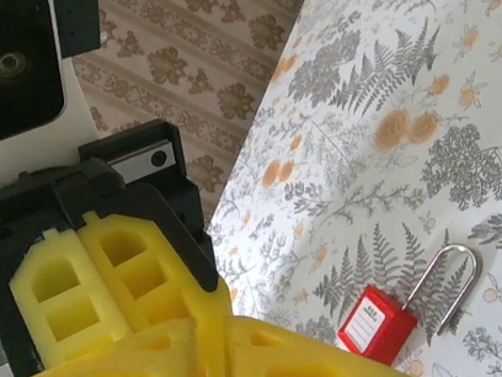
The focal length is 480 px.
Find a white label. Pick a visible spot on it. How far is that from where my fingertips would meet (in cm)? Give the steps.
Where the fingertips would meet: at (210, 339), depth ≈ 9.3 cm
White label: at (363, 328), depth ≈ 32.9 cm
Forward = object depth − fingertip depth = 32.9 − 9.3 = 23.6 cm
Right of the fingertips ≈ 10.9 cm
Down from the fingertips ≈ 8.3 cm
Total distance = √(forward² + right² + down²) = √(23.6² + 10.9² + 8.3²) = 27.3 cm
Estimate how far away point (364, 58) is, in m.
0.54
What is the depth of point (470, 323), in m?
0.28
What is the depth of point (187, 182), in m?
0.18
